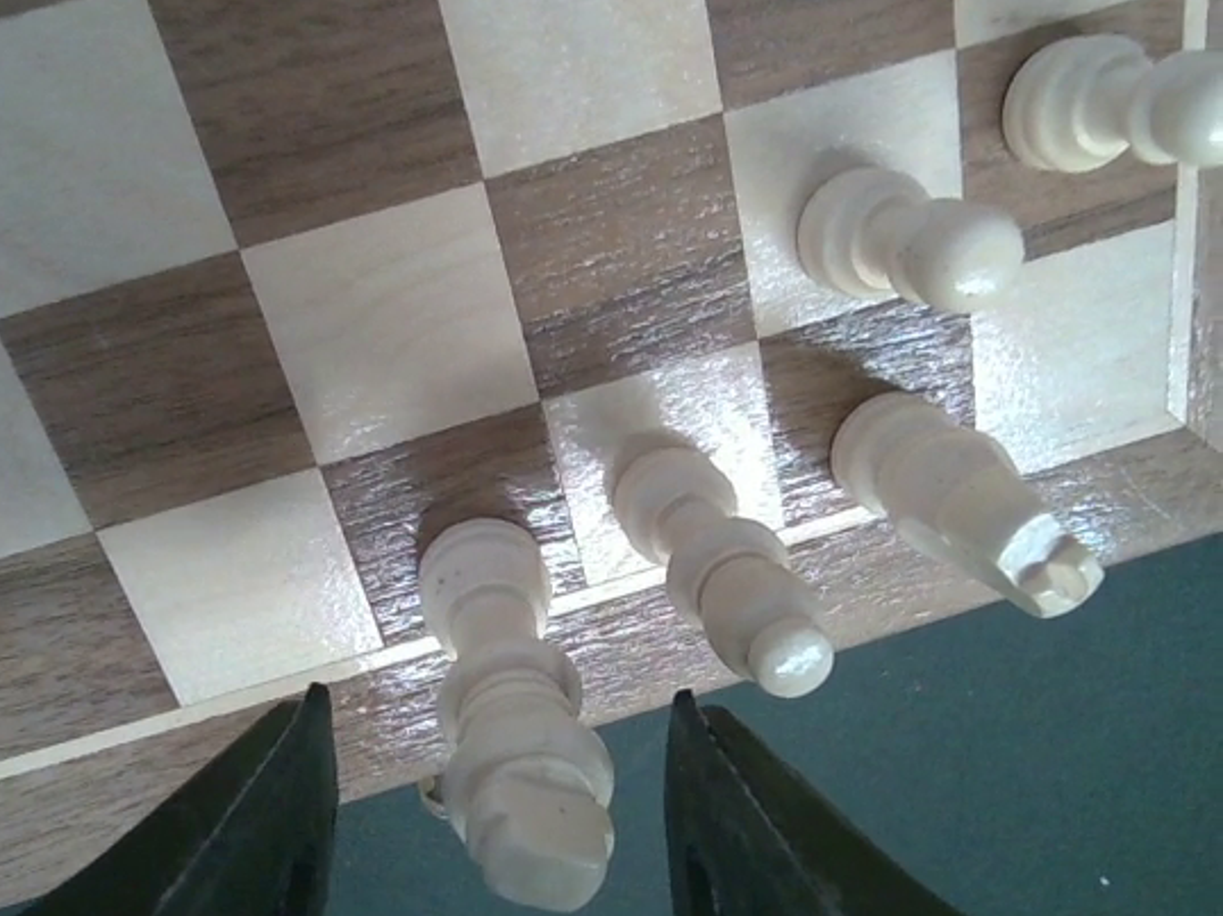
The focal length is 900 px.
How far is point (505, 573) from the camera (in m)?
0.115
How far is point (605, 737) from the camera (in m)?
0.171
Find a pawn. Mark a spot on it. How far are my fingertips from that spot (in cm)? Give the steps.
Where the fingertips would meet: pixel (505, 748), depth ≈ 9.6 cm
Pawn: pixel (1090, 98), depth ≈ 10.3 cm
Ahead = object depth − fingertip depth = 10.3 − 9.6 = 0.7 cm
Right of the fingertips ≈ 6.8 cm
Down from the fingertips ≈ -7.3 cm
Straight-line distance = √(ahead² + right² + down²) = √(0.7² + 6.8² + (-7.3)²) = 10.0 cm
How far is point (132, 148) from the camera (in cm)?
10.1
